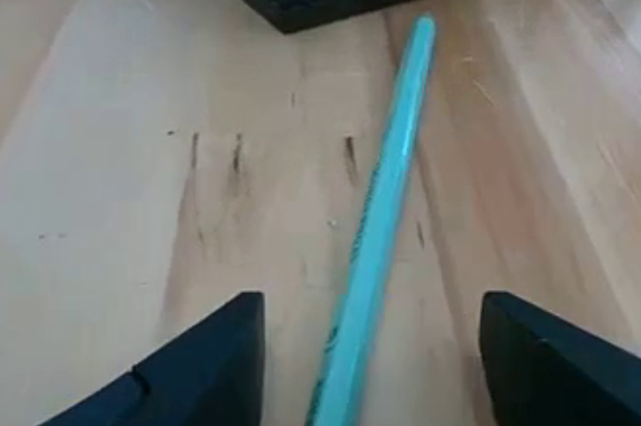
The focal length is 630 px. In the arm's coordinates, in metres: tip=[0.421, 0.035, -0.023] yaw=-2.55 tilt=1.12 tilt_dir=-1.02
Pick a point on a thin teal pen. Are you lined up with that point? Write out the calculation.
Thin teal pen: at (374, 239)
Where the gripper would land if lowered vertically: (379, 324)
Offset right in the picture ≈ -0.002 m
Offset up in the picture ≈ 0.011 m
Picture right, in the arm's axes = (cos(yaw), sin(yaw)) = (cos(-2.55), sin(-2.55)) = (-0.830, -0.558)
Picture up, in the arm's axes = (-sin(yaw), cos(yaw)) = (0.558, -0.830)
Move = offset right × picture right + offset up × picture up = -0.002 × (-0.830, -0.558) + 0.011 × (0.558, -0.830) = (0.008, -0.008) m
New position = tip + move = (0.421, 0.035) + (0.008, -0.008) = (0.429, 0.027) m
Distance to move = √(0.008² + (-0.008)²) = 0.011 m
Lined up (within 0.02 m)? 0.011 < 0.02, so yes
